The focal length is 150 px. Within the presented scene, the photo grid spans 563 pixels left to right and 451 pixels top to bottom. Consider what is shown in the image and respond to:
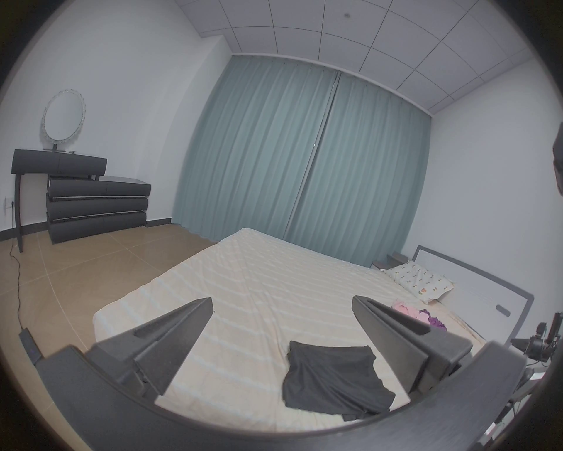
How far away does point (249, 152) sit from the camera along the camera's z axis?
180.4 cm

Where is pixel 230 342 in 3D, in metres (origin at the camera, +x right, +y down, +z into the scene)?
(-0.134, 0.309, 0.333)

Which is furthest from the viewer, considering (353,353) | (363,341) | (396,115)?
(396,115)

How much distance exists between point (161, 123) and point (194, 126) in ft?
1.717

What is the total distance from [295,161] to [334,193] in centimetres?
62.1

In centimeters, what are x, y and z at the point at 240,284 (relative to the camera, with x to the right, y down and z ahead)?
(-17.2, 24.7, 61.1)

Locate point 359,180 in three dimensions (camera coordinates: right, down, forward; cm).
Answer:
(97.1, -55.8, 172.6)

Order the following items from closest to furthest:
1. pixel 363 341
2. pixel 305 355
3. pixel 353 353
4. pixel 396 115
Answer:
pixel 305 355, pixel 353 353, pixel 363 341, pixel 396 115

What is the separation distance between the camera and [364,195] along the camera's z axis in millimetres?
1741

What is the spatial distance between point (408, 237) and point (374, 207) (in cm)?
70.6

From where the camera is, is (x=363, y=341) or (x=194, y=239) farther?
(x=194, y=239)

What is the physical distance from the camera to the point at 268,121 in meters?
1.724

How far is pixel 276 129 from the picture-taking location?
5.685ft

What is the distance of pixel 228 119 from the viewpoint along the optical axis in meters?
1.759

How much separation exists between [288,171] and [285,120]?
0.685 meters

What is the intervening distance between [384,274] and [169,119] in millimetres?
3102

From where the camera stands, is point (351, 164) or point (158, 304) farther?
point (351, 164)

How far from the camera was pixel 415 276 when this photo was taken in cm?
118.0

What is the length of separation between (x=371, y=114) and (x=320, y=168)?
1134 mm

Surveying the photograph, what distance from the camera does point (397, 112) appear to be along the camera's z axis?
151.8 cm

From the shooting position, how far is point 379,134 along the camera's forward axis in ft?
5.312

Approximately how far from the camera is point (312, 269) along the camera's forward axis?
41.19 inches
